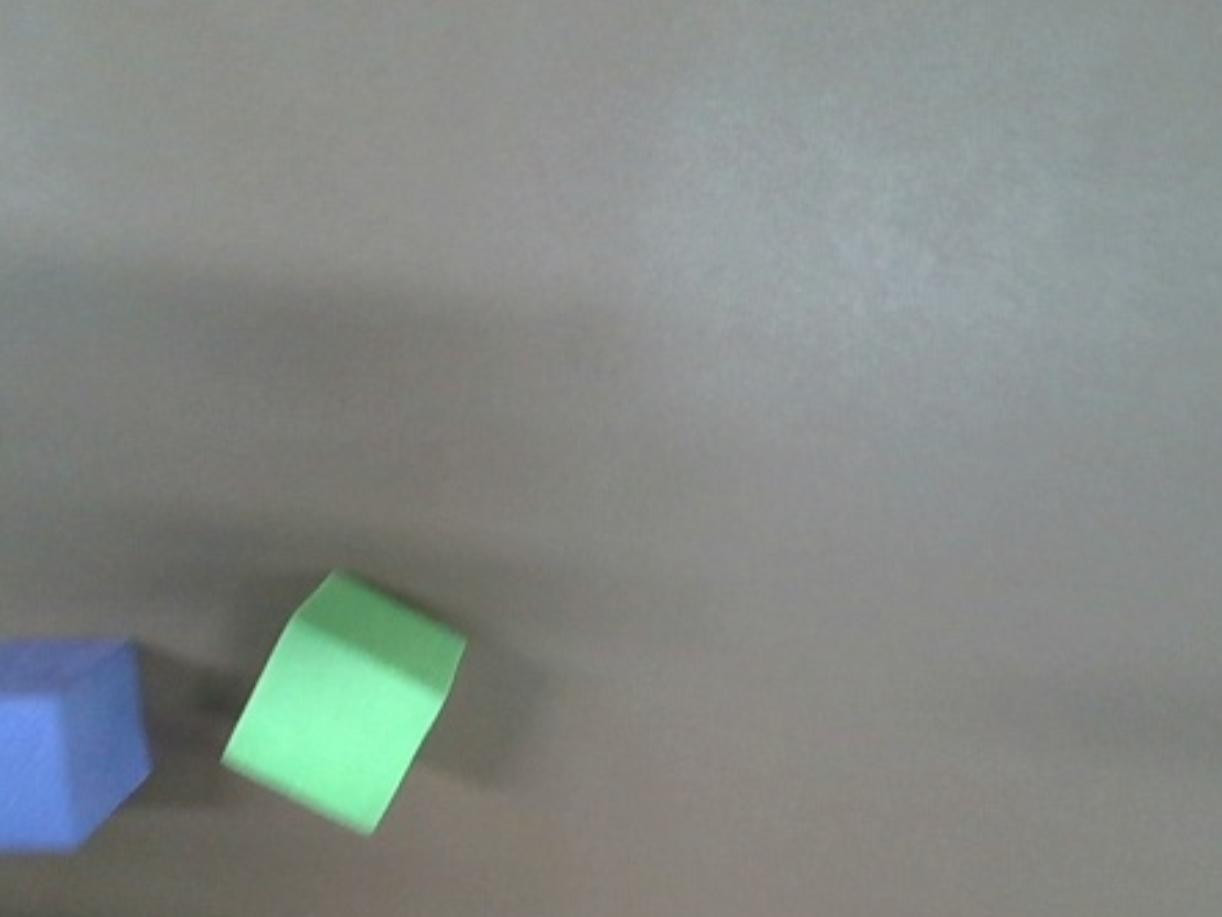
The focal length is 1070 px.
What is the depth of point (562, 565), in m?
0.412
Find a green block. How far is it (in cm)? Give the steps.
Location: (348, 700)
Endpoints: (297, 799), (396, 602)
Apparent span = sqrt((396 - 297)^2 + (799 - 602)^2) = 220 px
Real span ≈ 8.1 cm
Distance = focal length * real span / apparent span = 1070 * 8.1 / 220 = 39.4 cm
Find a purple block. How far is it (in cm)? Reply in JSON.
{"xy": [23, 744], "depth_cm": 37.2}
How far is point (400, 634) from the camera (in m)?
0.391
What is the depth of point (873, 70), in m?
0.359
